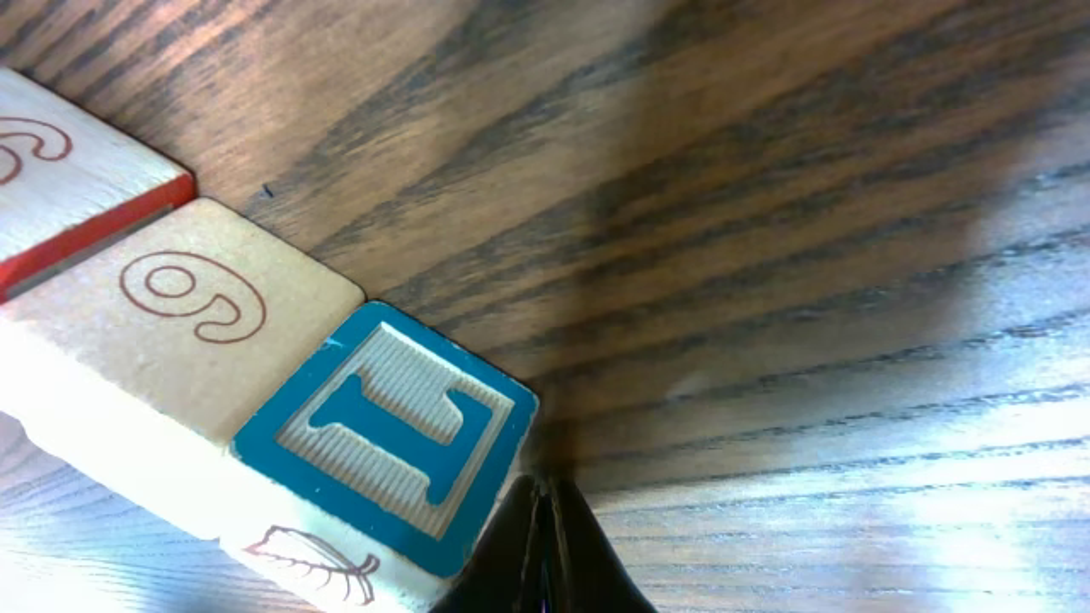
### Can you tell how far the reddish-brown drawing at pixel (x=179, y=283) is from the camera? Roughly is fine.
3 in

